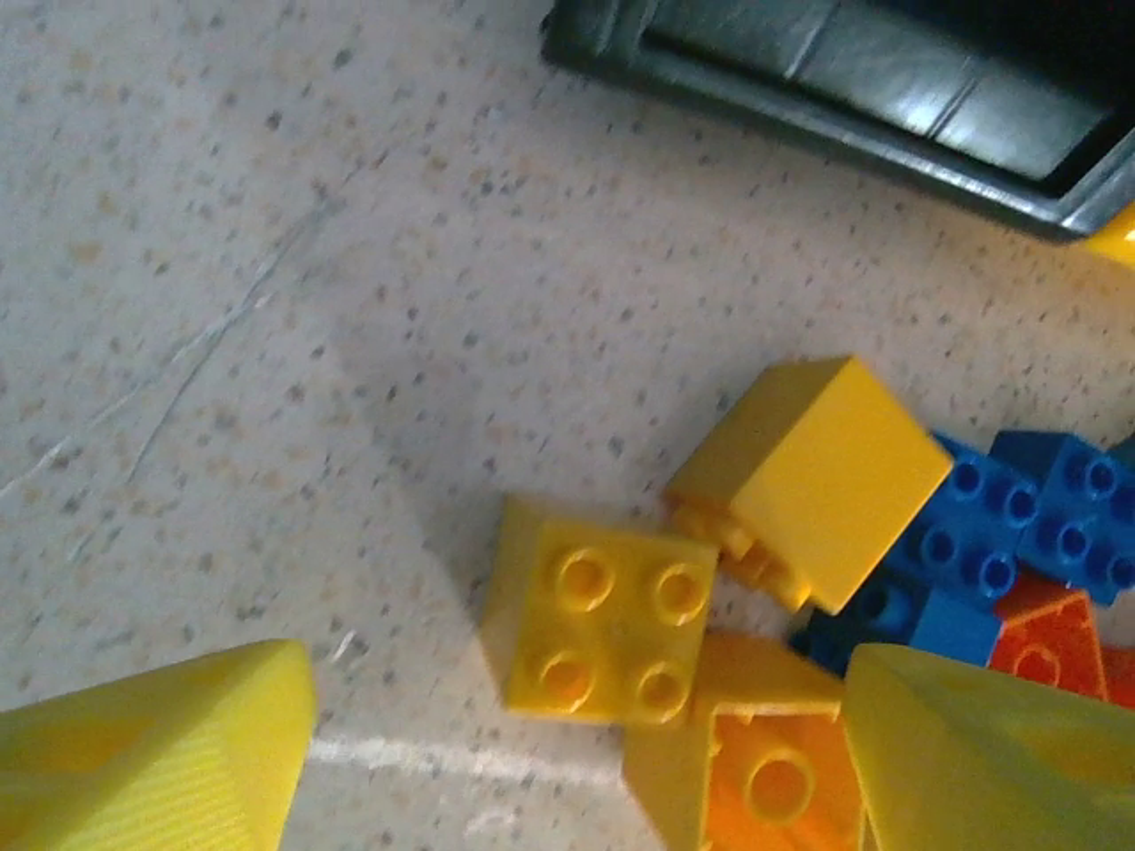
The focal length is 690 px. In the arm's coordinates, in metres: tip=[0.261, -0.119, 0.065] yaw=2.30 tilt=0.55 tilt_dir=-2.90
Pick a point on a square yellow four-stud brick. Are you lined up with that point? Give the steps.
Square yellow four-stud brick: pixel (602, 633)
Going straight down, the gripper lands at: (550, 643)
Offset right in the image ≈ 0.008 m
Offset up in the image ≈ 0.002 m
Image right, in the arm's axes = (cos(yaw), sin(yaw)) = (cos(2.30), sin(2.30)) = (-0.666, 0.746)
Image up, in the arm's axes = (-sin(yaw), cos(yaw)) = (-0.746, -0.666)
Move = offset right × image right + offset up × image up = 0.008 × (-0.666, 0.746) + 0.002 × (-0.746, -0.666) = (-0.007, 0.005) m
New position = tip + move = (0.261, -0.119) + (-0.007, 0.005) = (0.254, -0.114) m
Length of the move = √((-0.007)² + 0.005²) = 0.009 m
Lined up (within 0.02 m)? 0.009 < 0.02, so yes
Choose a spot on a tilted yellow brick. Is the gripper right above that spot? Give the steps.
Tilted yellow brick: pixel (807, 470)
Going straight down, the gripper lands at: (550, 643)
Offset right in the image ≈ 0.050 m
Offset up in the image ≈ 0.026 m
Image right, in the arm's axes = (cos(yaw), sin(yaw)) = (cos(2.30), sin(2.30)) = (-0.666, 0.746)
Image up, in the arm's axes = (-sin(yaw), cos(yaw)) = (-0.746, -0.666)
Move = offset right × image right + offset up × image up = 0.050 × (-0.666, 0.746) + 0.026 × (-0.746, -0.666) = (-0.053, 0.020) m
New position = tip + move = (0.261, -0.119) + (-0.053, 0.020) = (0.208, -0.099) m
Length of the move = √((-0.053)² + 0.020²) = 0.057 m
Lined up (within 0.02 m)? 0.057 ≥ 0.02, so no
